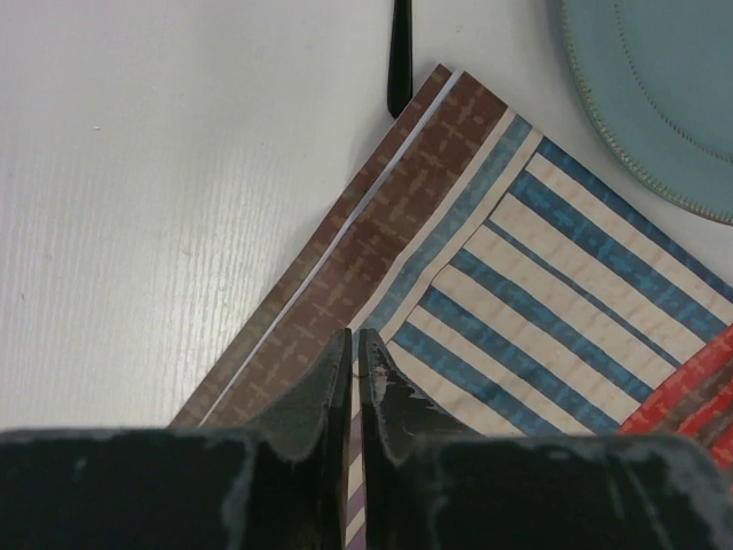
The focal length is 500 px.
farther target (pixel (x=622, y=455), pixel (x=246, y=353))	pixel (x=246, y=353)
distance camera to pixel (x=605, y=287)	23.4cm
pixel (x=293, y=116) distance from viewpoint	21.9cm
